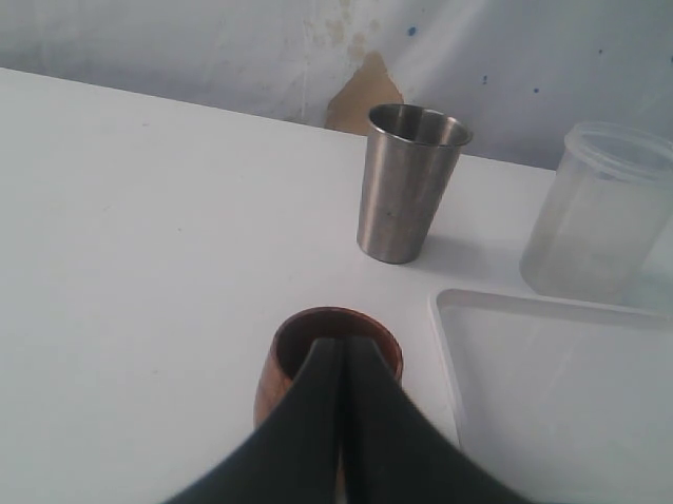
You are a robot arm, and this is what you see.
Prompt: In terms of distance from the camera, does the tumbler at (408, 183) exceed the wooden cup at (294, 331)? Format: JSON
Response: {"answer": true}

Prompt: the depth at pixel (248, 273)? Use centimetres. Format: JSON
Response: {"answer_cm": 43.1}

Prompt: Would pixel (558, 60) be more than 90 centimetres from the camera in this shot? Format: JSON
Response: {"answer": false}

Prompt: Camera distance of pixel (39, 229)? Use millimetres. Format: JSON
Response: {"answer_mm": 436}

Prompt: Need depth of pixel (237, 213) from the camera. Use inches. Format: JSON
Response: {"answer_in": 20.0}

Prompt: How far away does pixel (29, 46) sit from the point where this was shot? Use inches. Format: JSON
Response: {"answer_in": 30.1}

